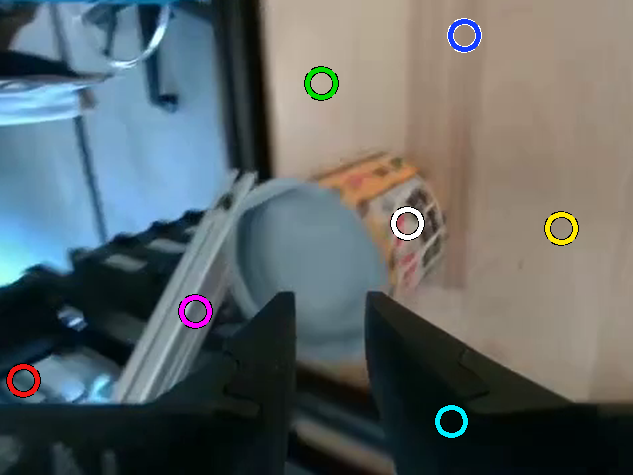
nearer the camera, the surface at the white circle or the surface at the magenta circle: the surface at the white circle
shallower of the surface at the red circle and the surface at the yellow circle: the surface at the yellow circle
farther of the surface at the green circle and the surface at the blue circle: the surface at the green circle
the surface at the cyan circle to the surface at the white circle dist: 9cm
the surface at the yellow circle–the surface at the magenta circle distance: 16cm
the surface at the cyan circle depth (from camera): 7cm
